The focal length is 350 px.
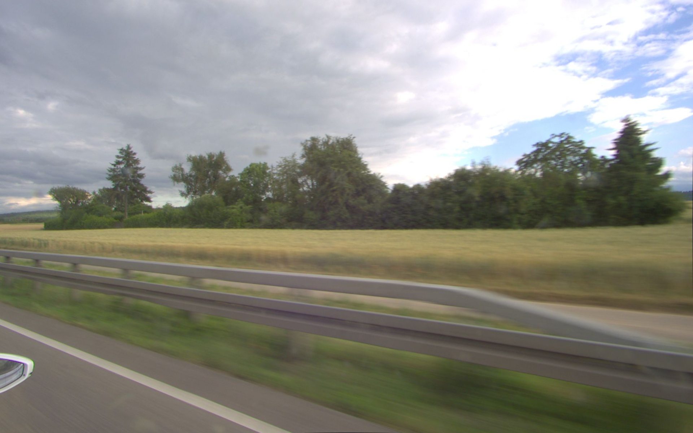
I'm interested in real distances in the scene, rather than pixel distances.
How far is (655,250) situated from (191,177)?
247 ft

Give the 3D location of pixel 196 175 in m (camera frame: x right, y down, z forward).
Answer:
(-32.07, -9.83, 75.70)

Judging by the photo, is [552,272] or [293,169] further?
[293,169]

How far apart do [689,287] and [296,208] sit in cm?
5008

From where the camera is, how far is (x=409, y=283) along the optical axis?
1236cm

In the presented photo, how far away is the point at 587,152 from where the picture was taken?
44.6m

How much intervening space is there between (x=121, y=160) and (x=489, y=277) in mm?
73145

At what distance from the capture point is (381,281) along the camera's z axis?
1291 centimetres

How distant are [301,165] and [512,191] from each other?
105ft

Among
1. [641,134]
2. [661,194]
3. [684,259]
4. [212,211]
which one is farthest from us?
[212,211]

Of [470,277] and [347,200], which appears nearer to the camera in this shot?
[470,277]

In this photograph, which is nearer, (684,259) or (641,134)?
(684,259)

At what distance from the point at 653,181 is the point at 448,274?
2613cm

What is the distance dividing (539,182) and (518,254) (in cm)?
3036

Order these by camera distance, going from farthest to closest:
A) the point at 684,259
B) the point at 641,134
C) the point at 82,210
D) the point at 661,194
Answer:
the point at 82,210
the point at 641,134
the point at 661,194
the point at 684,259

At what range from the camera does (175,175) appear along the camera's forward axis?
7188cm

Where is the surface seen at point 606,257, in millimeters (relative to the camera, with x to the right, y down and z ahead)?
(8229, 1049, 11218)

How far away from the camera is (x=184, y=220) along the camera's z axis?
59.0 meters

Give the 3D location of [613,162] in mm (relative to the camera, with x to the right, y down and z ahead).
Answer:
(24186, -5272, 32160)

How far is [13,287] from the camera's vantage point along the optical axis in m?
8.43

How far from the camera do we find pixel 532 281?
11.2 metres

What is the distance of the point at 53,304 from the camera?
6818mm

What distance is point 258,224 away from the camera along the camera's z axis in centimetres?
4890
